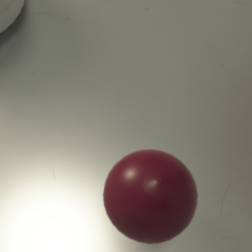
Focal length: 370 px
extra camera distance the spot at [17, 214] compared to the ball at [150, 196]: 3.1 centimeters
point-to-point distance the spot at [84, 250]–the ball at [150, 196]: 5.1 centimeters
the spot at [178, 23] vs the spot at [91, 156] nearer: The spot at [91, 156]
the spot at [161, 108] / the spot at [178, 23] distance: 6.7 centimeters
